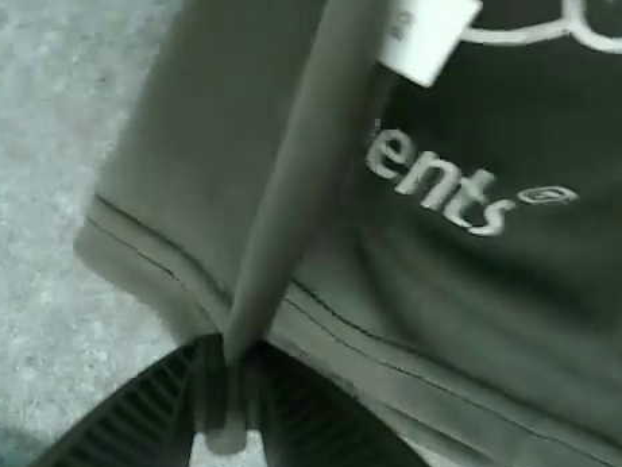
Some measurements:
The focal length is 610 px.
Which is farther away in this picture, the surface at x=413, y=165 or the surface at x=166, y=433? The surface at x=413, y=165.
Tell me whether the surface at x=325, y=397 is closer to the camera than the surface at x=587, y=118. Yes.
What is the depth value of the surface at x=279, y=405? 11.0 cm.
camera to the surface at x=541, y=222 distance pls 15.0 cm.
